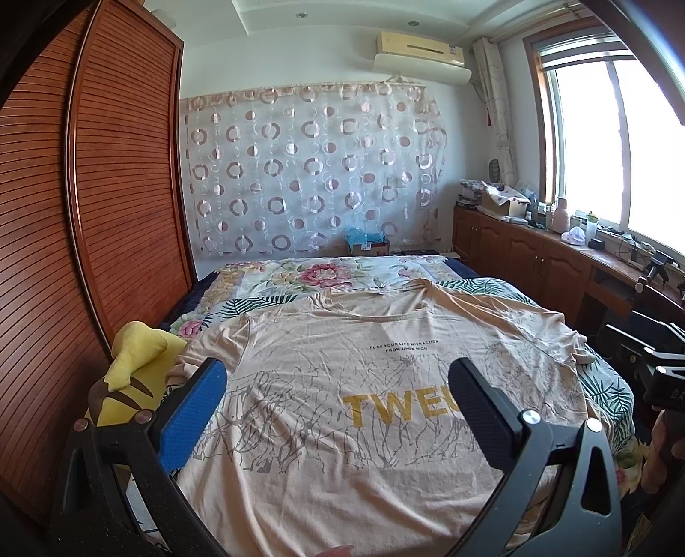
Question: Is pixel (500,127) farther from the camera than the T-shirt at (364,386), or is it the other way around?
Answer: Pixel (500,127)

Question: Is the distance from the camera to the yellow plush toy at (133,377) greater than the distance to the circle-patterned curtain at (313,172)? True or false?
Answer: False

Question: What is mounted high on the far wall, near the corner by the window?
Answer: An air conditioner

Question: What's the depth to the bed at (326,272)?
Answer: Approximately 4.5 ft

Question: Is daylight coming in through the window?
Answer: Yes, it is

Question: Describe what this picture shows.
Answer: A robot gripper's two jaws are in front of a printed T-shirt spread out on a bed, in a bedroom with a wooden wardrobe, a patterned curtain and a long wooden cabinet under a window.

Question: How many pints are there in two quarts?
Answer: Four pints

